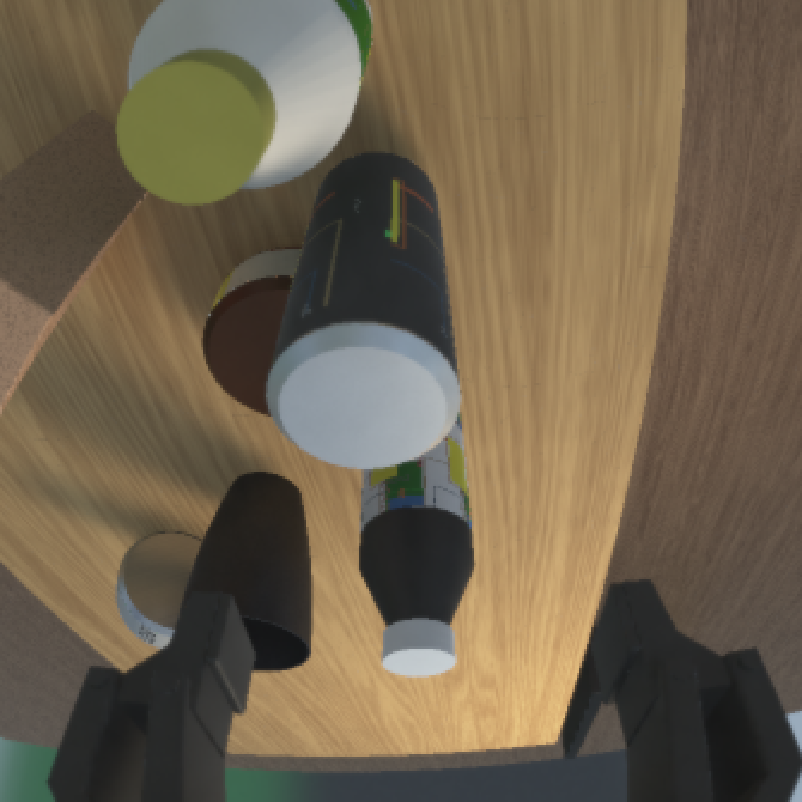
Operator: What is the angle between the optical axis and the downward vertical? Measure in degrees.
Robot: 43
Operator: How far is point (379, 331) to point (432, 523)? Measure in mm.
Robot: 127
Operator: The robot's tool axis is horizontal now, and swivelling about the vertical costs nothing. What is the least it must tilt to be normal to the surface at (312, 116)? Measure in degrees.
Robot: 31
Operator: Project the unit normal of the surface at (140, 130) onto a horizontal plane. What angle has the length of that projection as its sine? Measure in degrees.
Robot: 0
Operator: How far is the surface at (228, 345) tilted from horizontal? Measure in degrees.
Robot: 0
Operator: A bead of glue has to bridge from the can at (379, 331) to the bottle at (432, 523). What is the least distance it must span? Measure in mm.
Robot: 70
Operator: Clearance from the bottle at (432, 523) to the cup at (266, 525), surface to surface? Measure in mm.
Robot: 62
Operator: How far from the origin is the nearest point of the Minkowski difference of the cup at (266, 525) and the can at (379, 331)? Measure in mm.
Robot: 153
